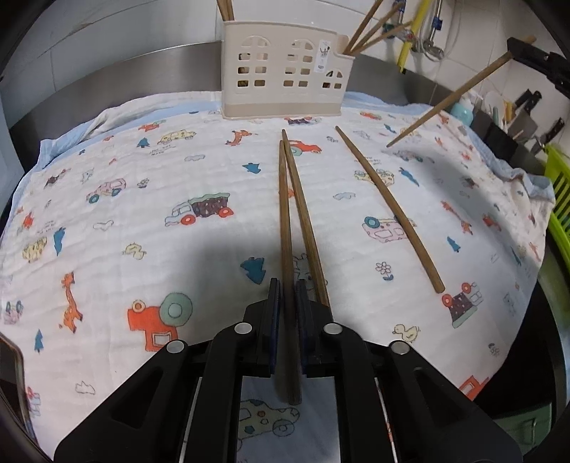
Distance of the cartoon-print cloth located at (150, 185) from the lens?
About 171 millimetres.

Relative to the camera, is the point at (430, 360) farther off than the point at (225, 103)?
Nope.

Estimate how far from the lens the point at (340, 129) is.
About 268 millimetres.

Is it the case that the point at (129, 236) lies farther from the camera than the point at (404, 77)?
Nope.

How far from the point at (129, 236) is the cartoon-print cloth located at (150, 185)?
59 millimetres

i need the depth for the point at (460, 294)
Maybe 133 millimetres.

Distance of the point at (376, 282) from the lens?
I'd estimate 137 millimetres.

